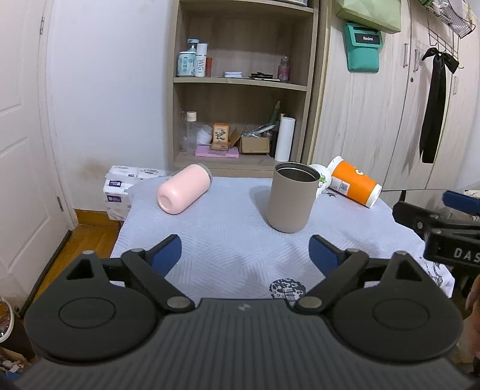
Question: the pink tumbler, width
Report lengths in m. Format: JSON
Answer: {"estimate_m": 0.059}

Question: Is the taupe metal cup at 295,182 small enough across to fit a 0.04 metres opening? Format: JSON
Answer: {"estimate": false}

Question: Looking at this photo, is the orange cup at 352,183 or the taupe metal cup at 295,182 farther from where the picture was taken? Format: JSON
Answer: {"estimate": "orange cup"}

